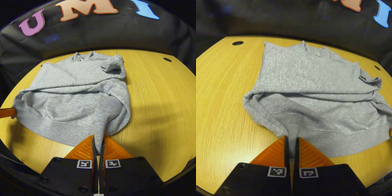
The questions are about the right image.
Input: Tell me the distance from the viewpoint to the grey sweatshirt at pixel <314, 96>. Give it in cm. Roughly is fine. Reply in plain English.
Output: About 22 cm.
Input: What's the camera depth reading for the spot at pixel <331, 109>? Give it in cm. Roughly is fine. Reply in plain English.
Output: Looks like 22 cm.
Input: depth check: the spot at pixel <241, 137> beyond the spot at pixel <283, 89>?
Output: no
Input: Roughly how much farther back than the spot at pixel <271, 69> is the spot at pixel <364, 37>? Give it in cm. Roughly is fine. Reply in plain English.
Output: 20 cm, approximately.
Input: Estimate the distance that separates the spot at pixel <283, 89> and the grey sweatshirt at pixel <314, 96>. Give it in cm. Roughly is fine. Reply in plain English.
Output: About 7 cm apart.
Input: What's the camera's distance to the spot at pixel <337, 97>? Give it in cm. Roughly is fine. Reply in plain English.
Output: 23 cm, roughly.
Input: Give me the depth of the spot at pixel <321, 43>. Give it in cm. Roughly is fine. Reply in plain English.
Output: It's 50 cm away.
